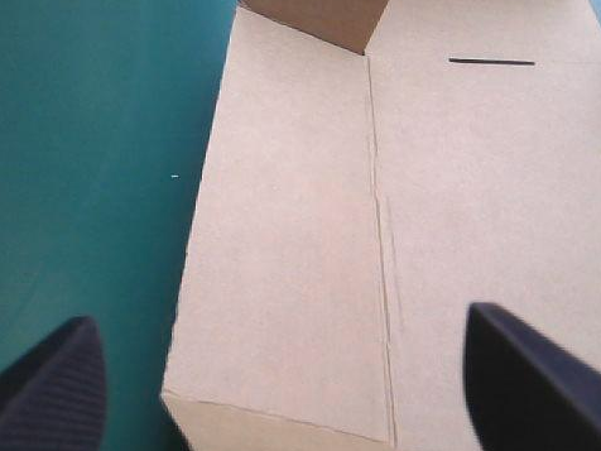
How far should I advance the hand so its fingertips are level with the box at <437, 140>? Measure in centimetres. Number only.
26.5
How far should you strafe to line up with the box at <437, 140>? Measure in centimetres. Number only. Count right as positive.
+9.9
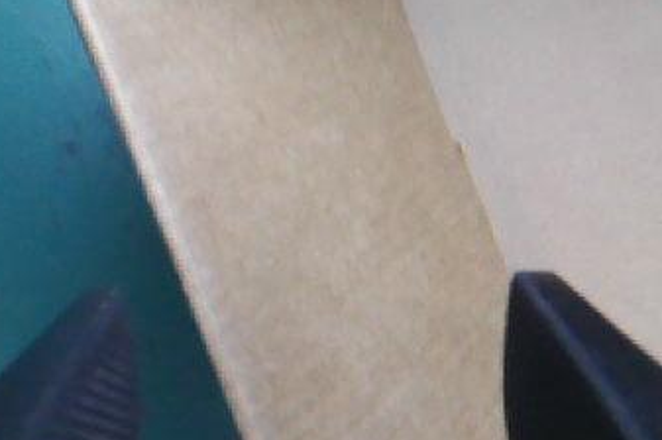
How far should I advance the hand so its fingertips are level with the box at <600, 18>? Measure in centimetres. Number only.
17.5
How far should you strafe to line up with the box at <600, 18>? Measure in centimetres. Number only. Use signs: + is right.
+8.6
